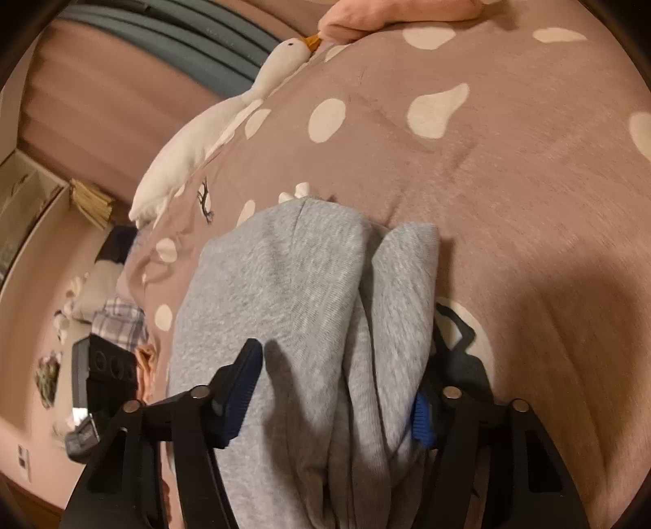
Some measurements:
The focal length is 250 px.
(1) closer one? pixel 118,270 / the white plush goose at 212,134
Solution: The white plush goose at 212,134
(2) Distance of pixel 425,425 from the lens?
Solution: 2.7 in
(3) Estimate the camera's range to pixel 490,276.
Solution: 3.6 in
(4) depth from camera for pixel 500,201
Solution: 3.9 in
